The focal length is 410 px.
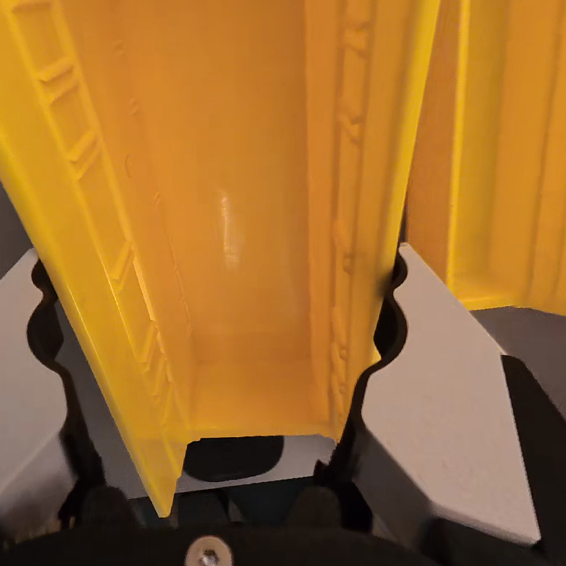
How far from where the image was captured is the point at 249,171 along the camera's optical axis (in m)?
0.212

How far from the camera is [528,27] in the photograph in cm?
34.1

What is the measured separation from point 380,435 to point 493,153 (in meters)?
0.391

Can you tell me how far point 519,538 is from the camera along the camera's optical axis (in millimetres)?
62

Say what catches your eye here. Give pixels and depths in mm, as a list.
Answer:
- yellow bin [209,101]: 191 mm

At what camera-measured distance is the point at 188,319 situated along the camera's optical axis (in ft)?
0.861

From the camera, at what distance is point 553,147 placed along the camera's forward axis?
1.123 ft

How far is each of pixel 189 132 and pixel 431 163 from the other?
0.206 metres

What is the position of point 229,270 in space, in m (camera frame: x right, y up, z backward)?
(-0.034, 0.008, -0.245)

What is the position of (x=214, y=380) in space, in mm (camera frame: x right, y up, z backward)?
(-48, -66, -275)

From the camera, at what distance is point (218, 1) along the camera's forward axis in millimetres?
168

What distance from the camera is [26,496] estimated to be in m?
0.060

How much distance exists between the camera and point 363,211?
5.26 inches

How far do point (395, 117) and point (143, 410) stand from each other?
153 mm
